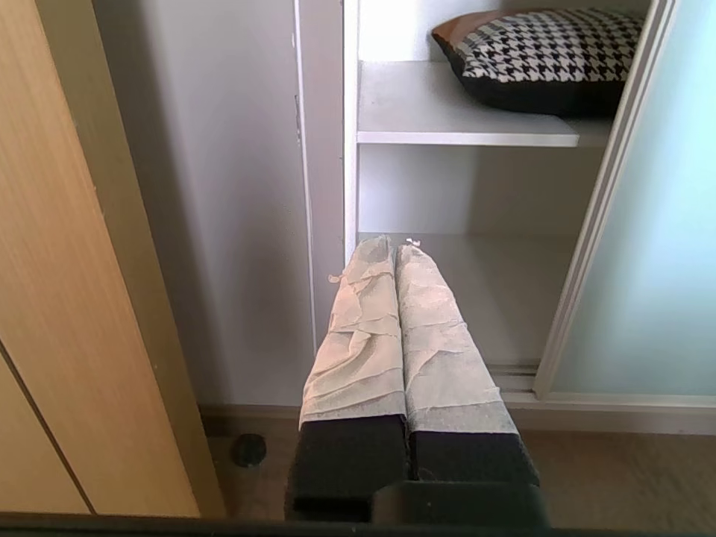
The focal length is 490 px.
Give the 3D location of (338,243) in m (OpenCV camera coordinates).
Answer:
(-0.027, -0.035, 0.676)

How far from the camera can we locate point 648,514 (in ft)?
2.562

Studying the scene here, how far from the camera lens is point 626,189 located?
2.163 feet

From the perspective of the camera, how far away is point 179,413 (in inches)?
16.85

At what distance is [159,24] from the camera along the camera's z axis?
524 mm

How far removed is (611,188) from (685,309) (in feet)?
0.871

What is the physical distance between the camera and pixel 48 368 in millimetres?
409

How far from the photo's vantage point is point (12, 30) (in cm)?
23.8

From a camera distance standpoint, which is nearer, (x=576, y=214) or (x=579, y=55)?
(x=579, y=55)

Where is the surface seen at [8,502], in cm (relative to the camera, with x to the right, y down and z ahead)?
(-43.8, 29.3, 58.9)

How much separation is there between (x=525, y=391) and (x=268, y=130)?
2.103 ft

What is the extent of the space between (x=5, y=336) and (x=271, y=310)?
1.231ft

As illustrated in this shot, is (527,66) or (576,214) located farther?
(576,214)

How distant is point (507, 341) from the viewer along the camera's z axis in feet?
3.311

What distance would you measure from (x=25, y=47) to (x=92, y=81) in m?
0.036

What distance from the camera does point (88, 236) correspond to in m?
0.304

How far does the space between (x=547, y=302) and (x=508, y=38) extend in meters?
0.596

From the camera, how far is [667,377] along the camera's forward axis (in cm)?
85.2

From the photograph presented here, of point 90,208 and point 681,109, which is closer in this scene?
point 90,208

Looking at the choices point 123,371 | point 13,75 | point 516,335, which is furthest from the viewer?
point 516,335

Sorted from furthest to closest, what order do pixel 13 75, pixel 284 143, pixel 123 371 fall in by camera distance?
pixel 284 143 > pixel 123 371 > pixel 13 75

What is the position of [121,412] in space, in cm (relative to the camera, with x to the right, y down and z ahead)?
(-20.8, 12.6, 41.9)

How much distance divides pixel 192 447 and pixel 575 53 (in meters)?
0.713
